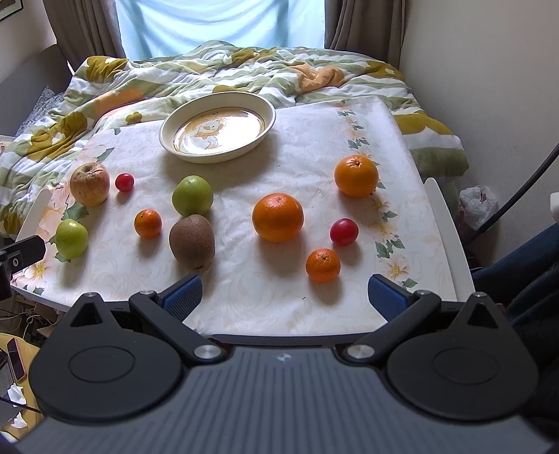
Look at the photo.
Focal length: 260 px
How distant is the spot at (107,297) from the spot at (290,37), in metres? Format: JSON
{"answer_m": 1.602}
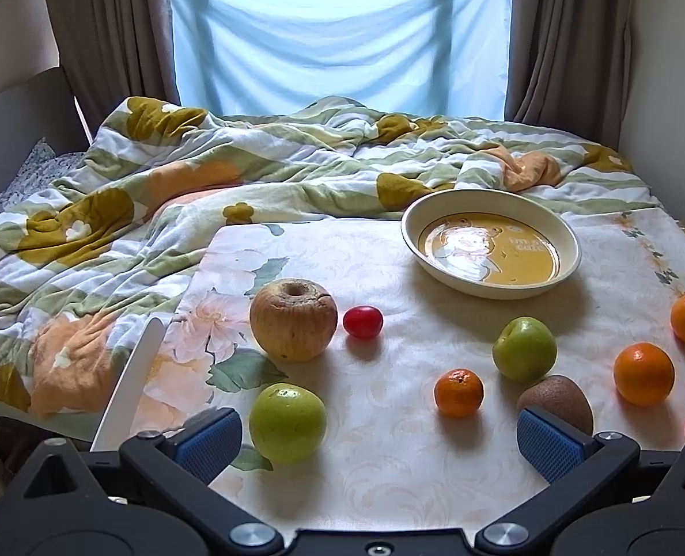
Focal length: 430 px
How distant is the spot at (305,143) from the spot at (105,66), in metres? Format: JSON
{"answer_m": 0.913}
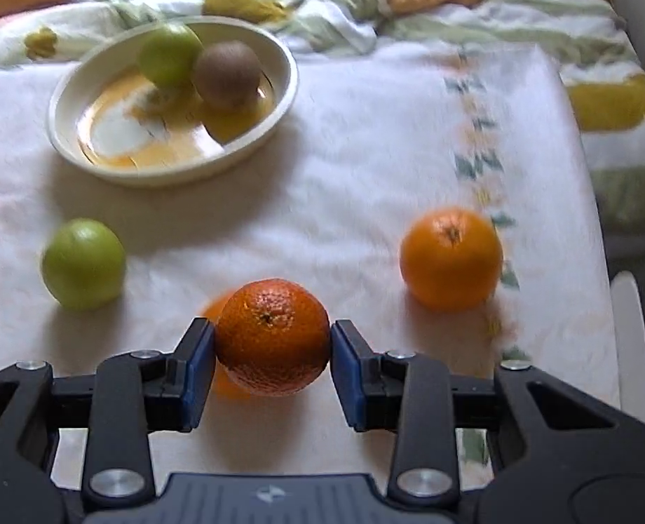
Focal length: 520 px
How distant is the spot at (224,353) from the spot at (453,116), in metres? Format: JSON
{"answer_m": 0.310}
